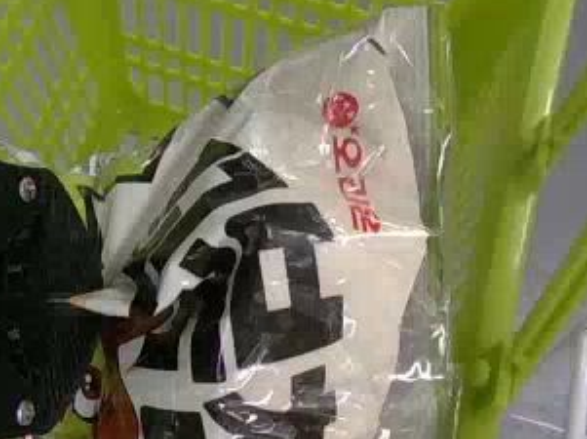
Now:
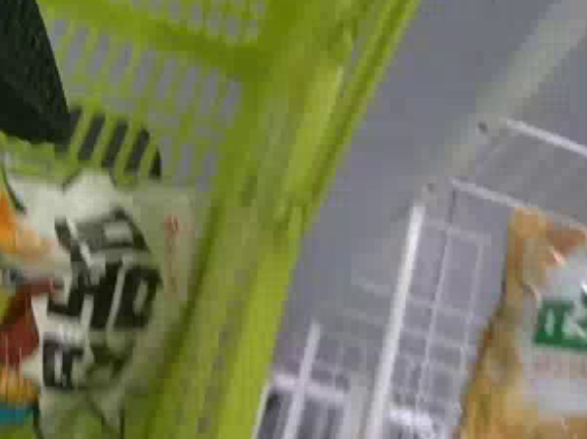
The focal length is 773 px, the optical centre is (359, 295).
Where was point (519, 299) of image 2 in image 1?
out of view
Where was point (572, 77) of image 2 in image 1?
out of view
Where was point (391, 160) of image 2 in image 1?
hidden
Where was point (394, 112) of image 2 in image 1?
hidden
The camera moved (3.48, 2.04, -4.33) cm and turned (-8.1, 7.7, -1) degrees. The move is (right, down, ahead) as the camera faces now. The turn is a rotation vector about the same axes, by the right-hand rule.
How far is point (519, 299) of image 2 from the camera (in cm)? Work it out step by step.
In image 1: out of view, so can't triangulate
Depth by eye ≈ 48.3 cm
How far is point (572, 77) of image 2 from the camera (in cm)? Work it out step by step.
In image 1: out of view, so can't triangulate
Depth by eye ≈ 160.0 cm
